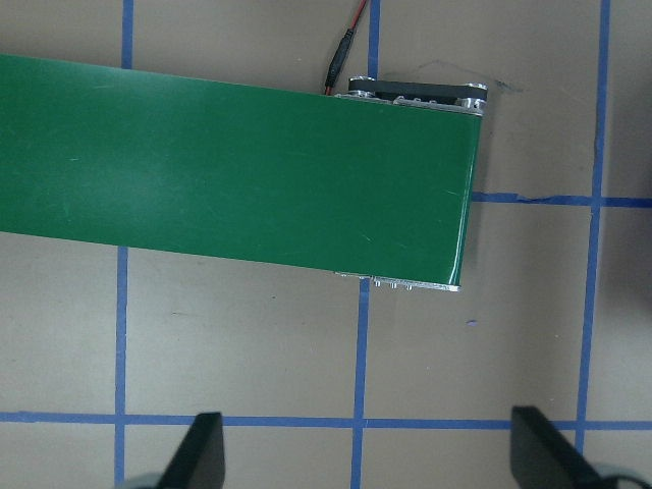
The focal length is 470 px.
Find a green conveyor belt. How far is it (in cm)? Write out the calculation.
Position in the image: (235, 173)
Edges: (222, 257), (241, 86)
Size in the image = √((241 − 222)² + (257 − 86)²) = 172 px
Physical size ≈ 14.8 cm
Distance from the camera = focal length × physical size / size in the image = 470 × 14.8 / 172 = 40.4 cm
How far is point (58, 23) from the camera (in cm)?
45.9
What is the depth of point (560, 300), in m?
0.498
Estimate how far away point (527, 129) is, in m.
0.485
